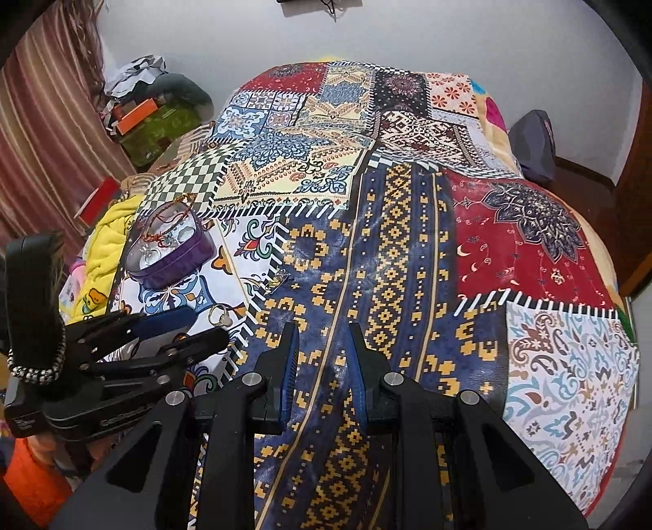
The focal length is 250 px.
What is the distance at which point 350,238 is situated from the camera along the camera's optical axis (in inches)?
8.28

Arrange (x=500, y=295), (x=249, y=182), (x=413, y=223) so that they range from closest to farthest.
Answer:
(x=500, y=295) → (x=413, y=223) → (x=249, y=182)

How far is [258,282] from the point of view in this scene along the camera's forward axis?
215 millimetres

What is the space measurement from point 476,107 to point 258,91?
0.57 m

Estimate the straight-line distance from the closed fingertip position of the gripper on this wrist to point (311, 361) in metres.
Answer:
0.05

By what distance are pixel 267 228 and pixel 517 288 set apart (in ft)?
0.70

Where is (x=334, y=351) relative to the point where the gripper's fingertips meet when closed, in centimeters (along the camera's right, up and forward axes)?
(1.0, -2.1, 4.1)

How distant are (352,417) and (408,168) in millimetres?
217

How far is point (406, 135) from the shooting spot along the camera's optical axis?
0.44 m

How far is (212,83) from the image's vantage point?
1.22 m

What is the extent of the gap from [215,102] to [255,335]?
5.926ft

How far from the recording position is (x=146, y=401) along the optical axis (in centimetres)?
8.8

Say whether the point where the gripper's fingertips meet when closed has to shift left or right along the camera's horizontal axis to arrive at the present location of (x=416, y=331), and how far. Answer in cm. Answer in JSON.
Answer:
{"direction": "right", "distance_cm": 6.2}

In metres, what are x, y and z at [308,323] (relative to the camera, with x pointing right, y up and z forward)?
(-0.007, -0.039, 0.183)

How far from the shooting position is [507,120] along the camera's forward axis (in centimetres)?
94.5

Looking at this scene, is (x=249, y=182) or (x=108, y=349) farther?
(x=249, y=182)

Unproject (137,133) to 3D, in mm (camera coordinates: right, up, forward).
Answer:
(-1152, 864, 1117)

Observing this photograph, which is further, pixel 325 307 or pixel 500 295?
pixel 325 307

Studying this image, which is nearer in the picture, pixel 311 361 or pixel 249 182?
pixel 311 361

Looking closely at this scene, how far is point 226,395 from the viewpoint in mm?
68

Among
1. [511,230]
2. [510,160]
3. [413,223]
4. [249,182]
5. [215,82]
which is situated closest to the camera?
[511,230]

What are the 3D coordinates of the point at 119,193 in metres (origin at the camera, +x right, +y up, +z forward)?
(-1.008, 0.388, 0.937)

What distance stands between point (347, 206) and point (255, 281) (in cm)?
10.4

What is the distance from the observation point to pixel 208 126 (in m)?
0.89

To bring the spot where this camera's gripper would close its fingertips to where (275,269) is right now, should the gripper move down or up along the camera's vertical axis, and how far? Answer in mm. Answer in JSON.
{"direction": "up", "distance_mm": 37}

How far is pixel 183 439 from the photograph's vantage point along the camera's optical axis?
2.02 inches

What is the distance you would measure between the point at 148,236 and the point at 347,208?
0.713 feet
